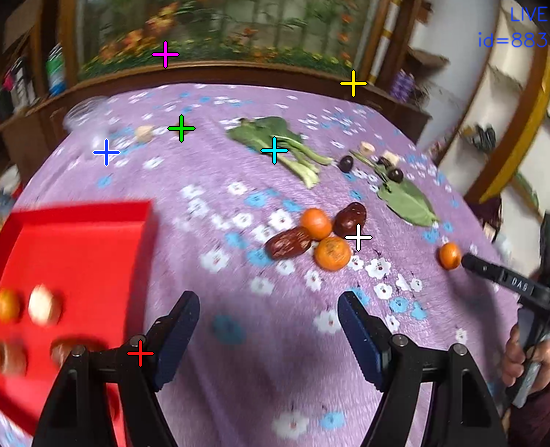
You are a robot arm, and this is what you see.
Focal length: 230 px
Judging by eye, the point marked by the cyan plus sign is 31.0 centimetres from the camera.
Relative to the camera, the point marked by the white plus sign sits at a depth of 24.3 centimetres.
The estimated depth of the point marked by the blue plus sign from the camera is 27.7 centimetres.
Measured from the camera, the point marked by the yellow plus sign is 116.4 centimetres away.
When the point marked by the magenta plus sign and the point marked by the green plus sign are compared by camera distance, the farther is the point marked by the magenta plus sign.
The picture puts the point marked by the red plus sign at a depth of 5.8 centimetres.
